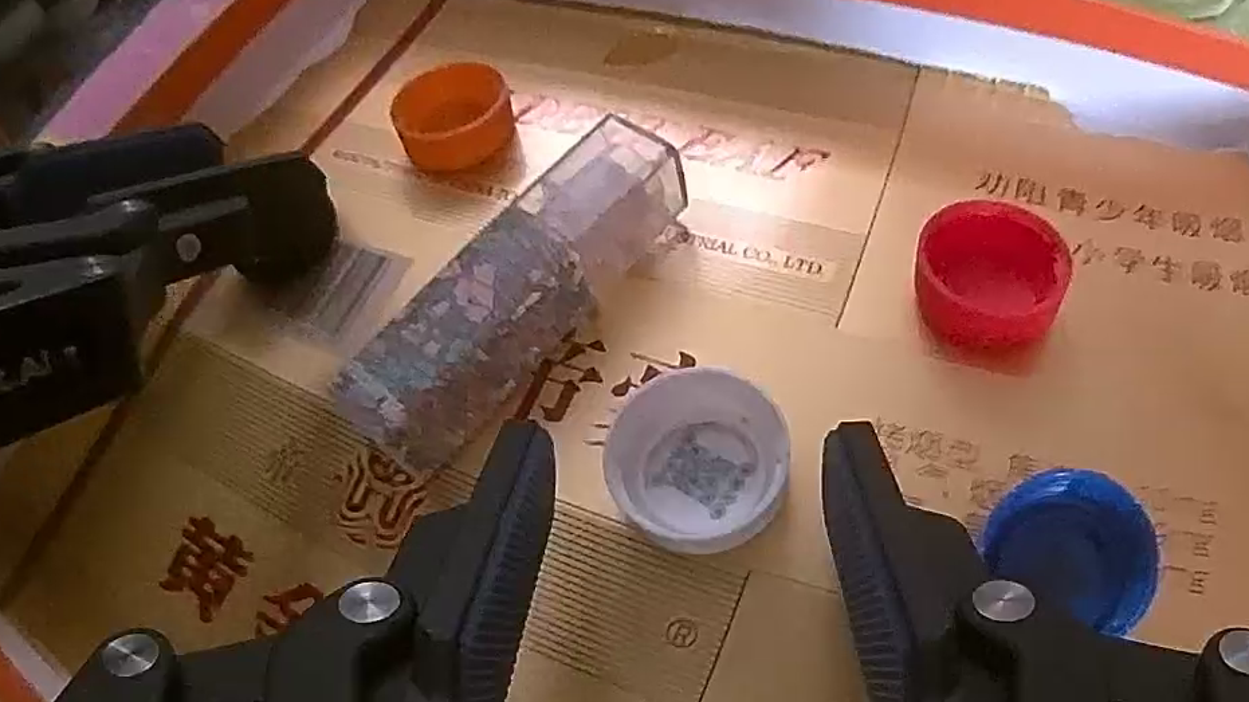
Query: Which piece, right or left, would the blue cap seen at <1071, 536> land in if the picture were sliced top to bottom at a point between the blue cap seen at <1071, 536> and the white cap seen at <698, 450>?
Result: right
Query: Putting the white cap seen at <698, 450> and the blue cap seen at <1071, 536> in a lunchbox without changing their sideways order in the image, on which side does the white cap seen at <698, 450> end up: right or left?
Result: left
